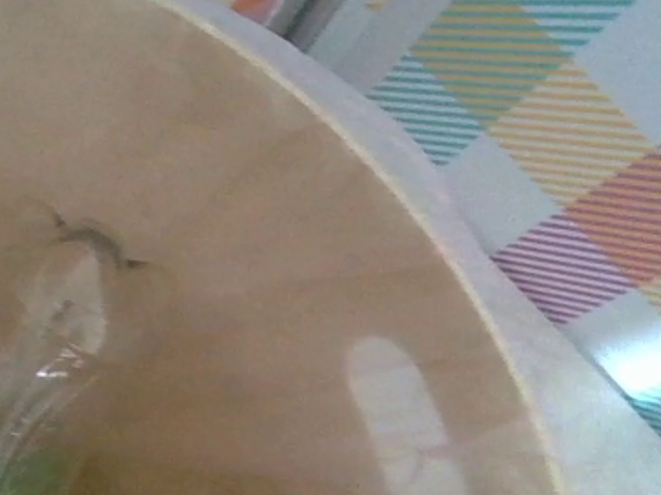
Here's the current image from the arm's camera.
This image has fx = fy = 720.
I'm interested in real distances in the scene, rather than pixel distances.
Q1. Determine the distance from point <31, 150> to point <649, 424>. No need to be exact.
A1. 62 centimetres.

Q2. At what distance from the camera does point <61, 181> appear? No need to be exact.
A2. 19 centimetres.

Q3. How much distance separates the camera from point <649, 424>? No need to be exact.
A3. 65 centimetres.

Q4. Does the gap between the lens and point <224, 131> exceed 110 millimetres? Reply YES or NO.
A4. YES.

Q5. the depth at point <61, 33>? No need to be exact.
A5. 16 centimetres.

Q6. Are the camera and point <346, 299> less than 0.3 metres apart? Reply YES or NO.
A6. YES.

